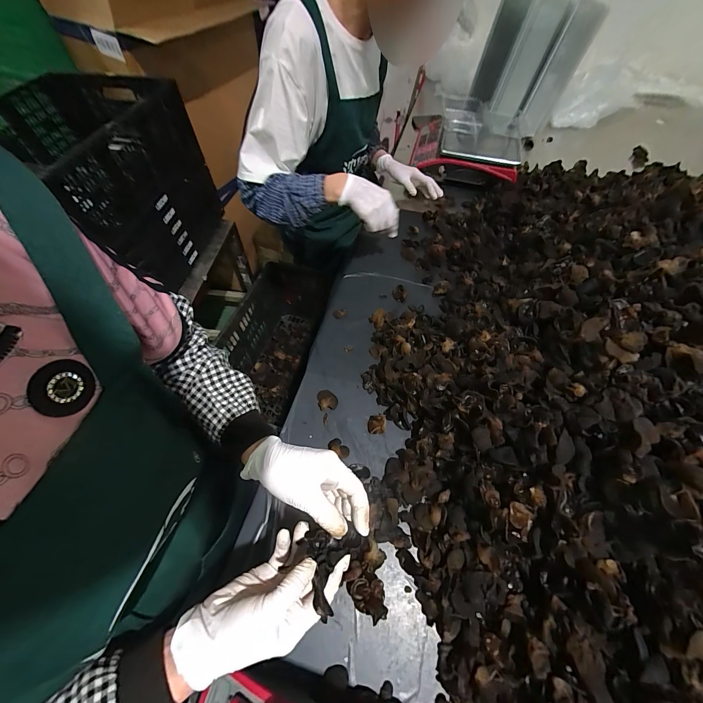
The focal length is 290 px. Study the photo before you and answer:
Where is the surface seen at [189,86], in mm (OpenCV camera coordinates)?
(-456, -746, 829)

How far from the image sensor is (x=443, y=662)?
0.372 meters

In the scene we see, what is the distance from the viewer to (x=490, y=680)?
0.334 meters

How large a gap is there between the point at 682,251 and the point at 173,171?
1.209 m

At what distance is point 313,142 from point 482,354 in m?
0.609

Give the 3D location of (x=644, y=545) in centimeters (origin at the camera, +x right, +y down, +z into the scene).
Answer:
(30.7, 20.4, 30.9)

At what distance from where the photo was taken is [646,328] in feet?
1.227

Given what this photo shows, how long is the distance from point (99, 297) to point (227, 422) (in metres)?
0.186

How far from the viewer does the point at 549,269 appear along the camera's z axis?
1.635 feet

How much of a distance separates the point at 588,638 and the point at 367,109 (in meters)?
0.992

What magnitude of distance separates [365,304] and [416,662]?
59.2 centimetres

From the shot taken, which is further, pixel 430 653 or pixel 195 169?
pixel 195 169

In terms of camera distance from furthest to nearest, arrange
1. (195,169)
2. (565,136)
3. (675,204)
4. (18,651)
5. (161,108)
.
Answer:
(565,136)
(195,169)
(161,108)
(675,204)
(18,651)

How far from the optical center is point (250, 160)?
0.600 meters

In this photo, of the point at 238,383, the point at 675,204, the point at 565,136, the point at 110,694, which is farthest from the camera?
the point at 565,136

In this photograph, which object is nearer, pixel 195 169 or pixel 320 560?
pixel 320 560

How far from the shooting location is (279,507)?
0.451 m

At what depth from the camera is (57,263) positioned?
178 mm

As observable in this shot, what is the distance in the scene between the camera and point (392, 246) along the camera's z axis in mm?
778

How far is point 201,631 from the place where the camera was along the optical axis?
0.256 meters

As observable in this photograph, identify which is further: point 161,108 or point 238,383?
point 161,108

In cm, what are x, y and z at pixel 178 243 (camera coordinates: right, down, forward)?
(-54.7, -34.0, 93.2)

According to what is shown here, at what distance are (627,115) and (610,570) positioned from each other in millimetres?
1575
